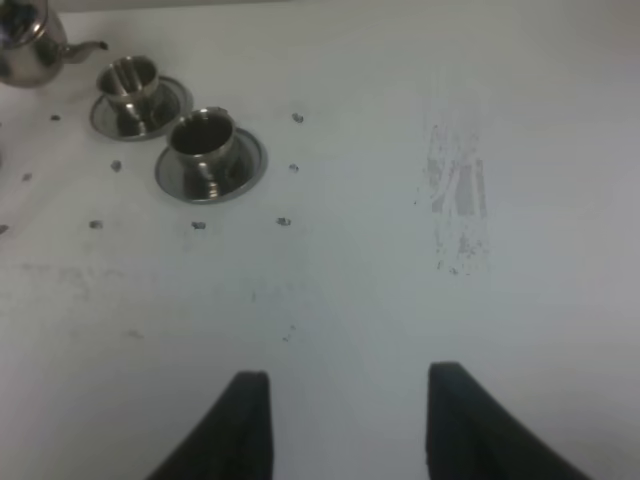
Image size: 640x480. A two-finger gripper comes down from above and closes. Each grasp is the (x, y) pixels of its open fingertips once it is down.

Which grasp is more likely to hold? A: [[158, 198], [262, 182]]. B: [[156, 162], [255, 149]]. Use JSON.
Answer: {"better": "B", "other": "slips"}

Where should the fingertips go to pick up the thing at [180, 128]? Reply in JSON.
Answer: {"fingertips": [[159, 171], [258, 154]]}

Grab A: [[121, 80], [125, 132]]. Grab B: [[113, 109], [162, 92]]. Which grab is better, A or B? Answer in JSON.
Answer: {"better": "A", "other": "too_narrow"}

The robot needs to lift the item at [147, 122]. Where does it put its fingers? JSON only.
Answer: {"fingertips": [[96, 114], [178, 87]]}

